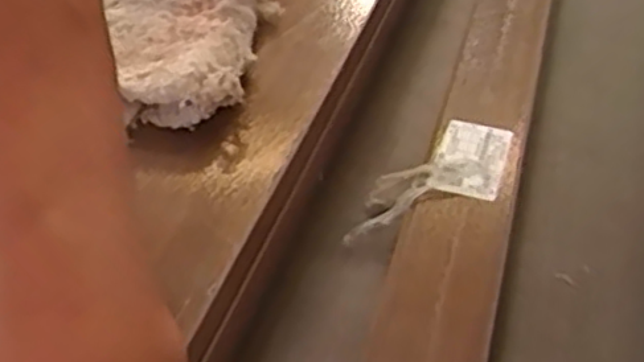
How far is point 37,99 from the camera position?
0.271 m

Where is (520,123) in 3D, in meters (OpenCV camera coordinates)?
(0.122, -0.035, 0.497)

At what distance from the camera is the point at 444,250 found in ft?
1.447

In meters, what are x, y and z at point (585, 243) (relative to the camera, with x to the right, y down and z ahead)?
(0.149, 0.036, 0.457)

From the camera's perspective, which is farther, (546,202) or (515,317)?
(546,202)

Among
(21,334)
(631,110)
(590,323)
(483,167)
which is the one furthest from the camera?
(631,110)

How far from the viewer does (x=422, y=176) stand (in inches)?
18.37

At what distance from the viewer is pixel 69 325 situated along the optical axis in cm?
24.1

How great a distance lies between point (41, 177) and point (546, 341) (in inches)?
10.33

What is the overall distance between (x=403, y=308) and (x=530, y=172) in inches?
5.70

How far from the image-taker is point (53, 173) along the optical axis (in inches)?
10.38

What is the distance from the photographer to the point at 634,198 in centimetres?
48.6

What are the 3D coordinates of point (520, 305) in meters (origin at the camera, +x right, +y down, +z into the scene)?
(0.105, 0.066, 0.432)

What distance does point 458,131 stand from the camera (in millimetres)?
499

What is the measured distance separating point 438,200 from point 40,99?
25.0cm

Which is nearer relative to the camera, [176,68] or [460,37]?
[176,68]

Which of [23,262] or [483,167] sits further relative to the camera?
[483,167]

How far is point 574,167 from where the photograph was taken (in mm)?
513

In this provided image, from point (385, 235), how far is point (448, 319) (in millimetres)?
72

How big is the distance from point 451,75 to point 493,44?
0.043 metres

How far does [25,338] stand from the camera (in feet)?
0.788

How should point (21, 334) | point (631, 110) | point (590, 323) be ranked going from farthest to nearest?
point (631, 110), point (590, 323), point (21, 334)

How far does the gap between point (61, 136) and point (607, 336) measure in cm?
28.2
